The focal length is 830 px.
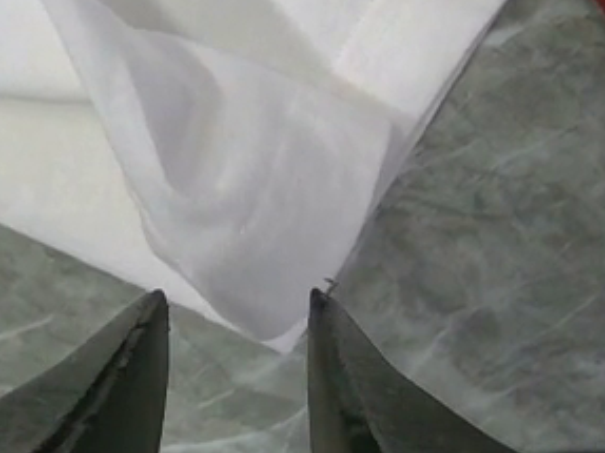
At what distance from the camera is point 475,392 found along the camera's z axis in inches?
9.38

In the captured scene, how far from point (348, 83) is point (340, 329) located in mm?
90

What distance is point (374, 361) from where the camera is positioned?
0.110 m

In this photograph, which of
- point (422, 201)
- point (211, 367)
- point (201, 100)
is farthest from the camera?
point (211, 367)

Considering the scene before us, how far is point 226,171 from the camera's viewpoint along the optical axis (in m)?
0.182

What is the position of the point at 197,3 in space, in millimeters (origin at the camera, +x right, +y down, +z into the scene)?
(-25, -52, 192)

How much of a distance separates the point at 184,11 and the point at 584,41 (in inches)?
3.70

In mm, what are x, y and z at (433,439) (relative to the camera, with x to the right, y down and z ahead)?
(13, 21, 84)

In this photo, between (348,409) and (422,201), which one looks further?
(422,201)

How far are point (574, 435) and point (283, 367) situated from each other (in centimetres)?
8.7

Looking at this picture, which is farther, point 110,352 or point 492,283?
point 492,283

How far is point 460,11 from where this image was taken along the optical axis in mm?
187

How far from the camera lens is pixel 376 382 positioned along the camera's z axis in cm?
10.2

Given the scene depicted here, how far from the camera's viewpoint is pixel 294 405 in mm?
241

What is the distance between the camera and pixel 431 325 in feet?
0.752

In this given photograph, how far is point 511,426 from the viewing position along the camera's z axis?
0.797 feet

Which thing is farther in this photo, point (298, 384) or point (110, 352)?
point (298, 384)

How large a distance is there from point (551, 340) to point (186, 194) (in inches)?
4.47

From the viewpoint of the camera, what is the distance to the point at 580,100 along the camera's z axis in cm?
20.2

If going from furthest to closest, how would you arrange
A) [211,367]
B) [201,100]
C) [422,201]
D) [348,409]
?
[211,367]
[422,201]
[201,100]
[348,409]

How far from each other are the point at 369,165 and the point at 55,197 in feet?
0.269

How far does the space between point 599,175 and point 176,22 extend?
11.1 centimetres

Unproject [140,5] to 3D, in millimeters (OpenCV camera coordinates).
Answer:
(-38, -52, 192)
